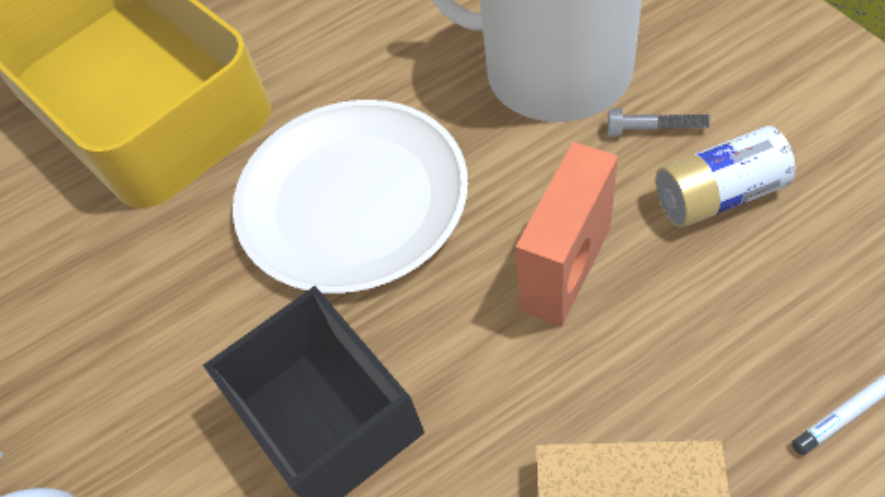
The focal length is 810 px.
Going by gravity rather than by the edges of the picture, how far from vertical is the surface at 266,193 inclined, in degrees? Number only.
70
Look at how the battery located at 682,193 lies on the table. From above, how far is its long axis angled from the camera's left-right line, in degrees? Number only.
21
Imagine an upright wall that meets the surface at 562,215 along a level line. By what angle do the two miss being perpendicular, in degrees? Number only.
0
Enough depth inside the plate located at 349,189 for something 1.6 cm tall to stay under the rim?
No.
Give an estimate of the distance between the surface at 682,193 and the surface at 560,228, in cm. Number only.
7.8
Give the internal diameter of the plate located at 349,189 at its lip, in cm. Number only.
12.4
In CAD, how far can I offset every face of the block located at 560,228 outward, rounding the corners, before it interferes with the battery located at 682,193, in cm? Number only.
2.9
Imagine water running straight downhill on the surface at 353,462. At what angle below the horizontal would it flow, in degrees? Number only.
90
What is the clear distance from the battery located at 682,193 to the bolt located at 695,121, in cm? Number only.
2.3
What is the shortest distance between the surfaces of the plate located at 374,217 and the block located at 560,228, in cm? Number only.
5.0
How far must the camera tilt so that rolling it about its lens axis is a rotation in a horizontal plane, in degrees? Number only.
34
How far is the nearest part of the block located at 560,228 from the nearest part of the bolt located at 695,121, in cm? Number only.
5.4
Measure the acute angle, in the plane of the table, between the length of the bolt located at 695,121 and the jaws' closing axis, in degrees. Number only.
4
